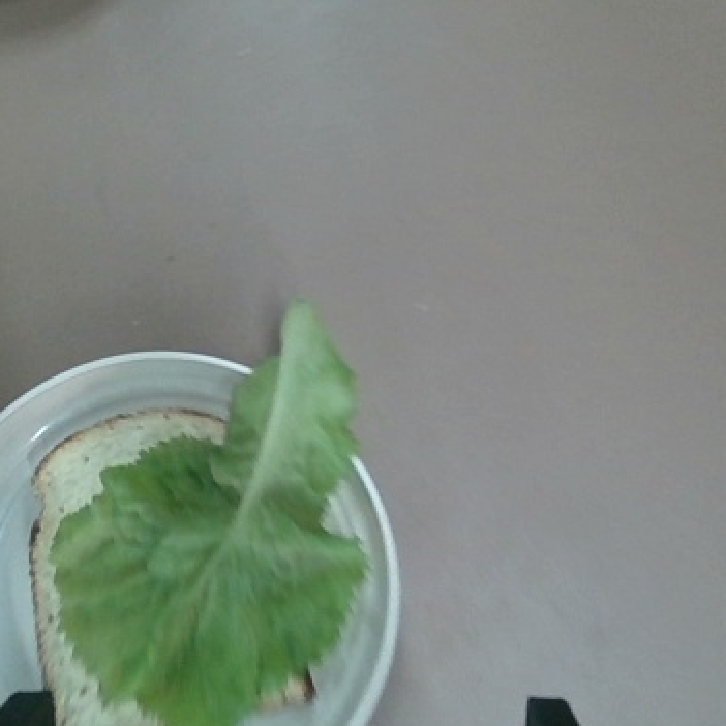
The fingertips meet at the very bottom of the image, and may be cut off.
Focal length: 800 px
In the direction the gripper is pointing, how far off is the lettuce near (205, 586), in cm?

15.8 cm.

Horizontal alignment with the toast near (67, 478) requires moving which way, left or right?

Left.

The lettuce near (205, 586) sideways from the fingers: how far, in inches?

Left: 1.8 in.

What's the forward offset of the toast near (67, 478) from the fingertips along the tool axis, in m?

0.186 m.

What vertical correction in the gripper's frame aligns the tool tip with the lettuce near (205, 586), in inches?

Down: 0.9 in.

